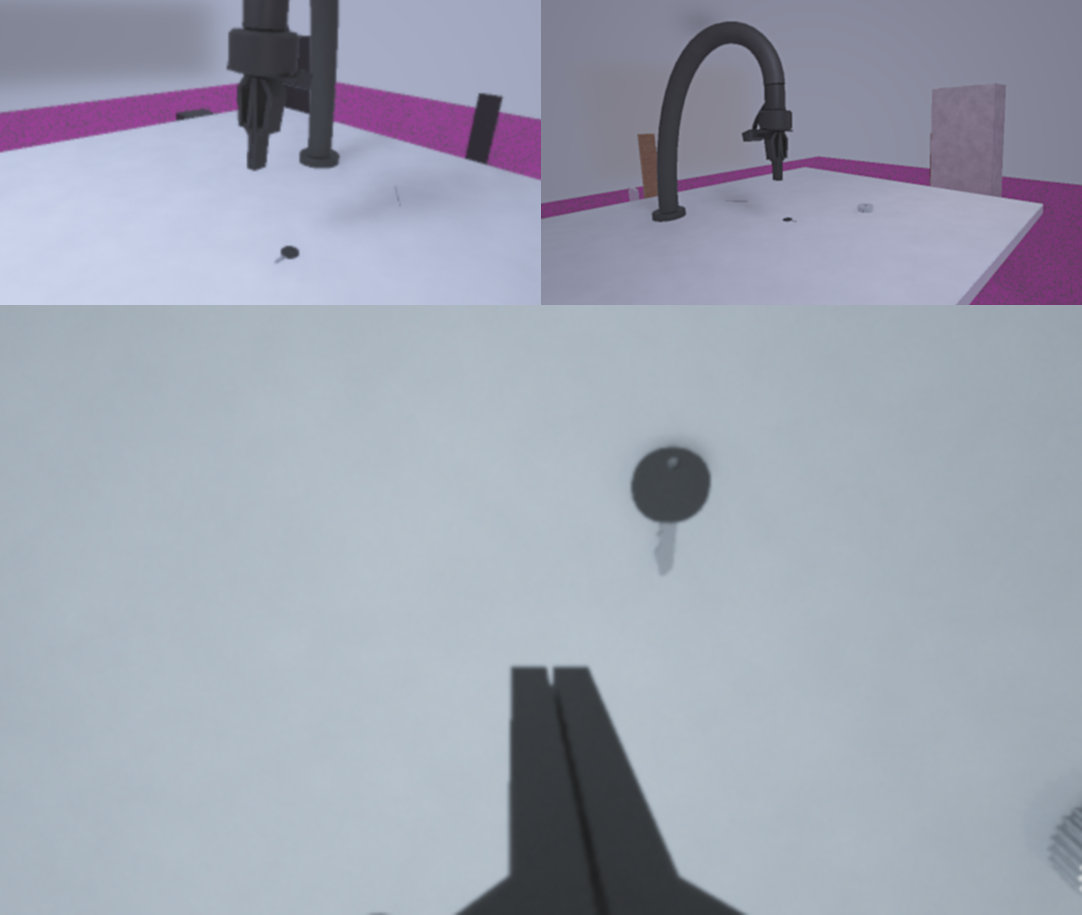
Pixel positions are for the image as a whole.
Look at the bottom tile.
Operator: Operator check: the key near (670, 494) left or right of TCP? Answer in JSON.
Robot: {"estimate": "right"}
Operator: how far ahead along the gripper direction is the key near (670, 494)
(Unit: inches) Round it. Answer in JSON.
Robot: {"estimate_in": 4}
